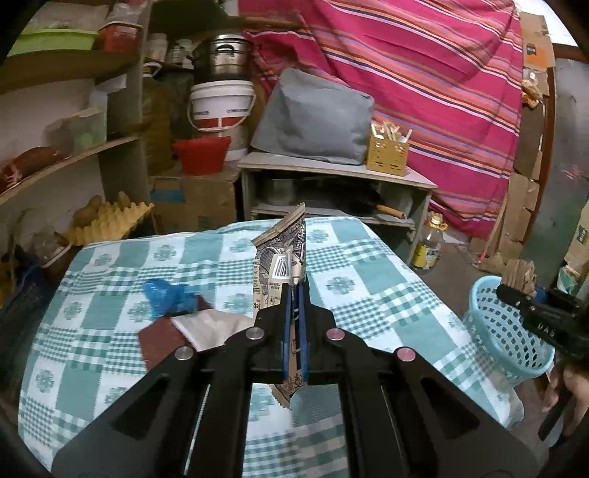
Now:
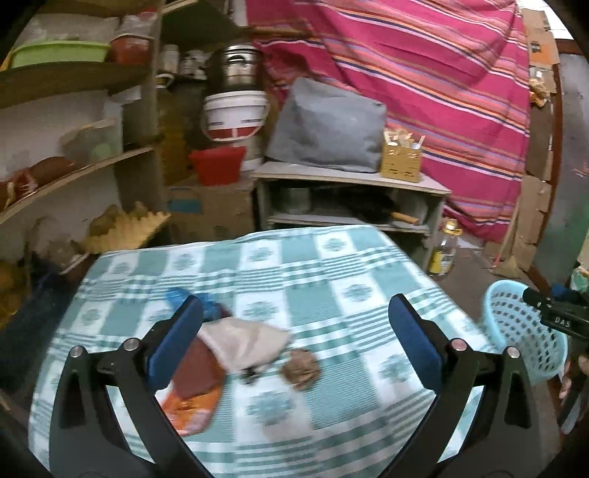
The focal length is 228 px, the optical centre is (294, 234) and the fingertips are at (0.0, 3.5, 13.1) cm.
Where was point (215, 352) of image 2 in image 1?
[195, 345]
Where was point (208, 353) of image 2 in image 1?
[187, 346]
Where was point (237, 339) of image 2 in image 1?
[216, 332]
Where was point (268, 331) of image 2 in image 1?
[247, 324]
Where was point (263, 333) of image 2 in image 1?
[242, 325]
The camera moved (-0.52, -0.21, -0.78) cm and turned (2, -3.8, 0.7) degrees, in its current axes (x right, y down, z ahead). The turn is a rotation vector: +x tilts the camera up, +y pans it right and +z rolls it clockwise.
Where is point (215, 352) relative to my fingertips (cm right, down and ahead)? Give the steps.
In image 1: (195, 345)
Lens distortion: too large to triangulate
Estimated depth ≈ 22.0 cm
Right of the camera ≈ -8.8 cm
Down from the camera ≈ 13.3 cm
From the fingertips = (right, down, depth) - fingertips = (-8.8, 13.3, 22.0) - (0.0, 3.5, 13.1) = (-8.8, 9.8, 8.9) cm
Between the fingers? no
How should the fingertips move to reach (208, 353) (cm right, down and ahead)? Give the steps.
In image 1: (187, 346)
Lens distortion: too large to triangulate
Estimated depth ≈ 21.6 cm
Right of the camera ≈ -9.6 cm
Down from the camera ≈ 13.3 cm
From the fingertips = (right, down, depth) - fingertips = (-9.6, 13.3, 21.6) - (0.0, 3.5, 13.1) = (-9.6, 9.8, 8.5) cm
Between the fingers? no
